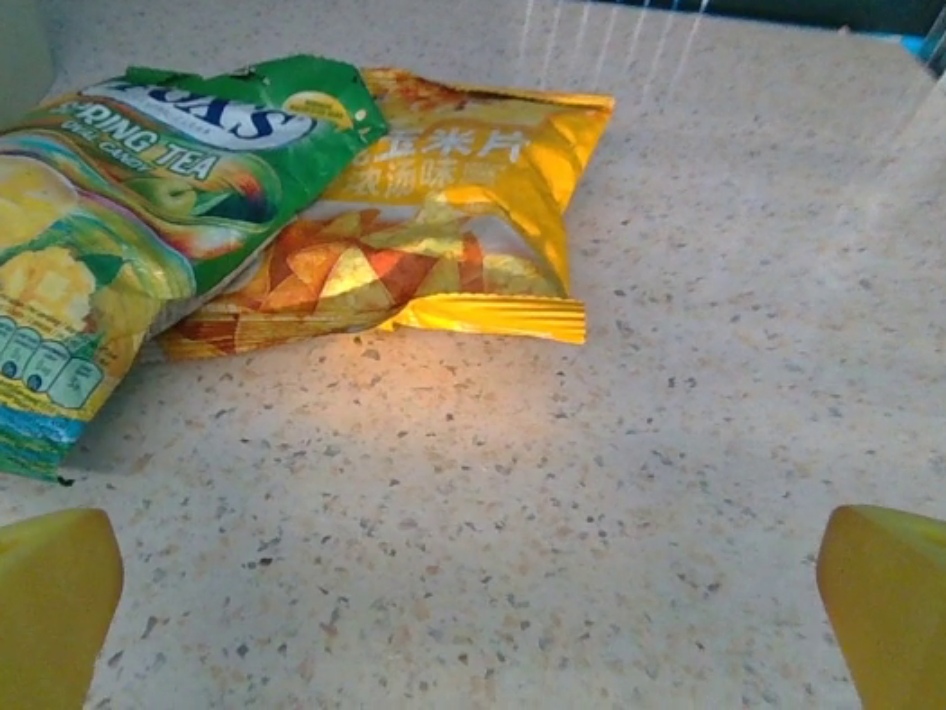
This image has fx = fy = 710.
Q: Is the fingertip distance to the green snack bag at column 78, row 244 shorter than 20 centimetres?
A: yep
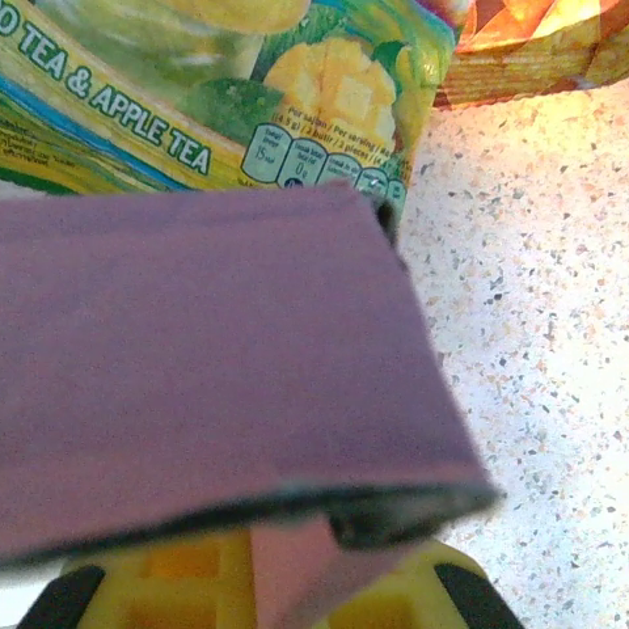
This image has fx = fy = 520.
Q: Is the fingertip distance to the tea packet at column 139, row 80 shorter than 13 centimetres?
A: yep
